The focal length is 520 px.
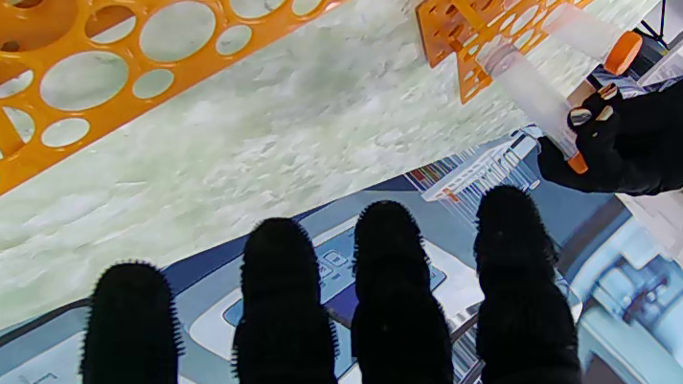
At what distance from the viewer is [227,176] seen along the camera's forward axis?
0.432 m

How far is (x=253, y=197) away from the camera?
19.45 inches

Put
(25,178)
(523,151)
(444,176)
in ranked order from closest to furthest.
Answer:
(25,178)
(444,176)
(523,151)

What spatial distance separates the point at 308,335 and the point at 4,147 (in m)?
0.162

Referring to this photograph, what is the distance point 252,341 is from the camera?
0.104 metres

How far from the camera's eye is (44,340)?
1.818 ft

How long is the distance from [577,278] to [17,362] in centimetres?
99.8

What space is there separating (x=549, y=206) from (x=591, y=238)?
12.6 cm

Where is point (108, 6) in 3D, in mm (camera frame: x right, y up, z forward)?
(-73, 59, 181)

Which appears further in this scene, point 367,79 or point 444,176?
point 444,176

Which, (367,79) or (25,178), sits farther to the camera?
(367,79)

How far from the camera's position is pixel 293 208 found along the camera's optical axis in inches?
22.70

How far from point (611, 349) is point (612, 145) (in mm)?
802

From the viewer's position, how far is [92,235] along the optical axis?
1.270 ft

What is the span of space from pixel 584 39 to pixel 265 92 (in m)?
0.264

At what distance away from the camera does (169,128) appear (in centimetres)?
34.3

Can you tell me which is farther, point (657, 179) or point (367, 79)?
point (367, 79)

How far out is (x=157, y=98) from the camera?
0.231 meters

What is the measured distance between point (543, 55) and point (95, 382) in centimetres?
70.0

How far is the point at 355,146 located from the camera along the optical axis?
0.543 metres

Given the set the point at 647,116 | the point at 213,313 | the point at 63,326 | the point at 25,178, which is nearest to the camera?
the point at 25,178

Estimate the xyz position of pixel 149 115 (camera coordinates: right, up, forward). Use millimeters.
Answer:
(-108, 44, 322)

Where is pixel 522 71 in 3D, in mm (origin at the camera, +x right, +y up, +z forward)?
(137, 91, 382)
